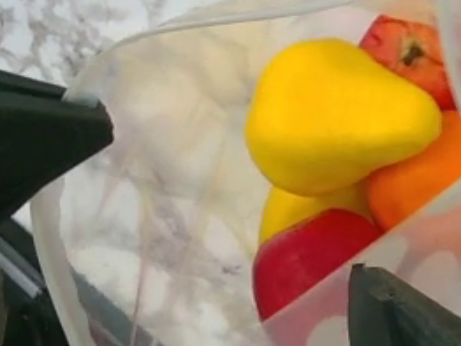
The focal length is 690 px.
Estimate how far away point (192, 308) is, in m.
0.48
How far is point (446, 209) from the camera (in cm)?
26.6
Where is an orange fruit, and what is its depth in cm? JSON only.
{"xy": [405, 185], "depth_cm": 31.7}
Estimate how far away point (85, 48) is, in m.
0.55
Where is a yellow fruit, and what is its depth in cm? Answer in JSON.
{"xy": [335, 118], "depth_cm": 30.8}
